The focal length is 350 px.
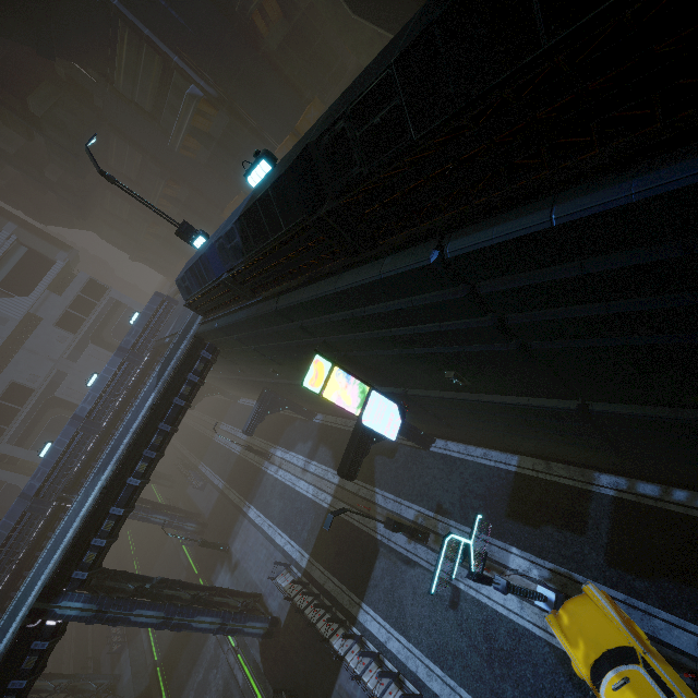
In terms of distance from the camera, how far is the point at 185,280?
14.2m

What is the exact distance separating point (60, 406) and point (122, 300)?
16.0 metres

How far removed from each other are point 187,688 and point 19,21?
4409 cm

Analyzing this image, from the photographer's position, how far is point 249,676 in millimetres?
20828

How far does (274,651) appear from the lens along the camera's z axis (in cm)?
1928

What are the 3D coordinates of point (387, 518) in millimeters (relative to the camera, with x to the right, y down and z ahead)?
(1681, 7365, 15156)

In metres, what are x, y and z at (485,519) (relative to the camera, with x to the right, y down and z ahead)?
(5.73, 7.14, 14.61)

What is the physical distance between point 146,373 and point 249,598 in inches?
767

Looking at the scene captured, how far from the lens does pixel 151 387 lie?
60.4ft

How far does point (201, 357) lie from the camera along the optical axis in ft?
59.7

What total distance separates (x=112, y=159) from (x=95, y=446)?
2682 cm

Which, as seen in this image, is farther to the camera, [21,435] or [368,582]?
[21,435]

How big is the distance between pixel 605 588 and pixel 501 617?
3.72 meters

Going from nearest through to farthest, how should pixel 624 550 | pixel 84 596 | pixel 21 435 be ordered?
pixel 624 550 → pixel 84 596 → pixel 21 435

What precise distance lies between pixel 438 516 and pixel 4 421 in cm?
5336

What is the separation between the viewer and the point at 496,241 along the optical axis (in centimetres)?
466

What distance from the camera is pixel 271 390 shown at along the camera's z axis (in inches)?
1020

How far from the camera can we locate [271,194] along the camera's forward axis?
7312mm

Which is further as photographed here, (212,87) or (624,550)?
(212,87)

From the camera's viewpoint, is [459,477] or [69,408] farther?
[69,408]

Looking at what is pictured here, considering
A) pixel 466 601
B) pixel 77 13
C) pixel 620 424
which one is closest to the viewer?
pixel 620 424

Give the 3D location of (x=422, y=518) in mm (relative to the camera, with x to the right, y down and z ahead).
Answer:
(3533, 8139, 16750)

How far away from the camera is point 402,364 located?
10273 millimetres
